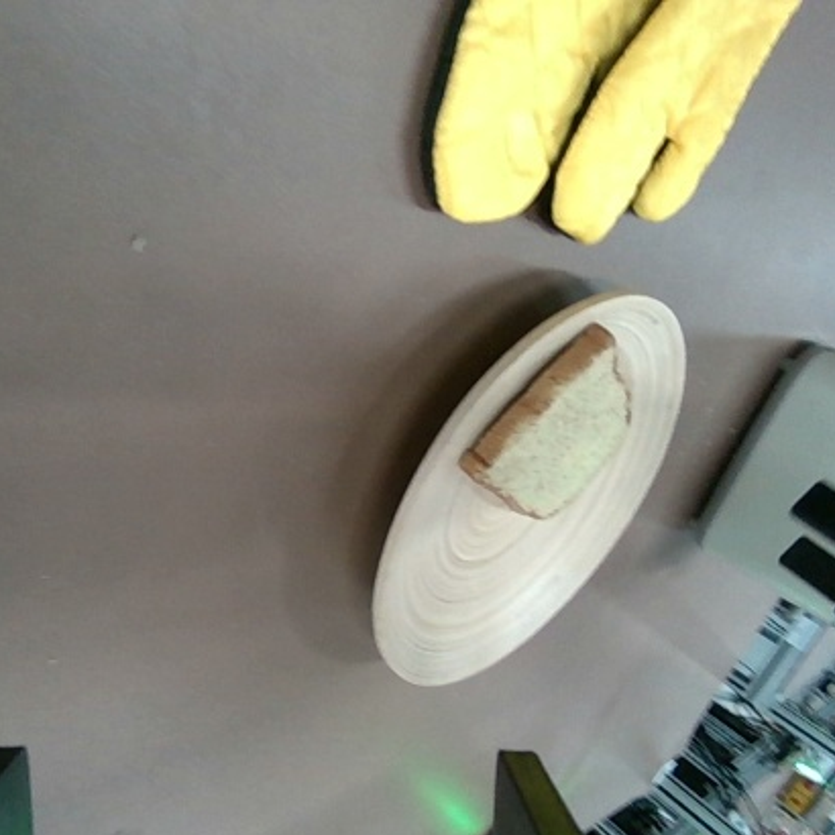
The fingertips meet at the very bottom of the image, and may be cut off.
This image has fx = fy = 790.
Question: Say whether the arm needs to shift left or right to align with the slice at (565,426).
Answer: Easy: right.

